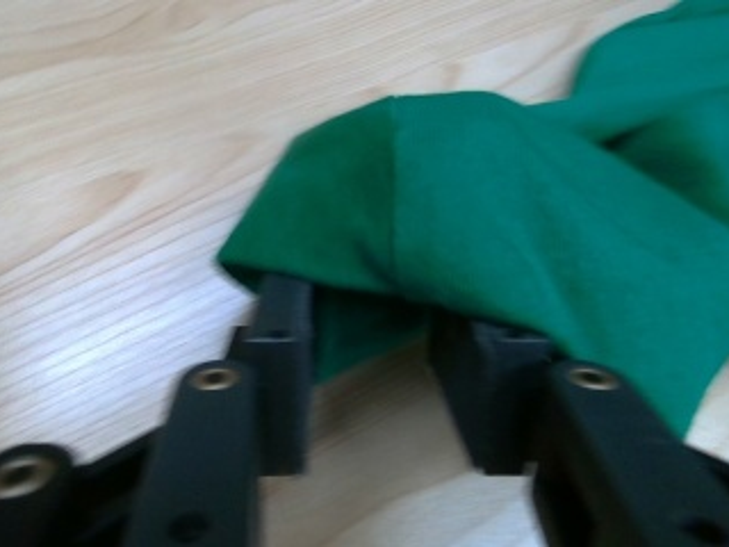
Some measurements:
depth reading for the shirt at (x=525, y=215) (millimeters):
92
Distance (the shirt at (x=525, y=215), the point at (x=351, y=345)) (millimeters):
43
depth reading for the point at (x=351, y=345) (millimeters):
106
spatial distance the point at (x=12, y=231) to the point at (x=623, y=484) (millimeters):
145
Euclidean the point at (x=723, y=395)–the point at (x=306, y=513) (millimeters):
119
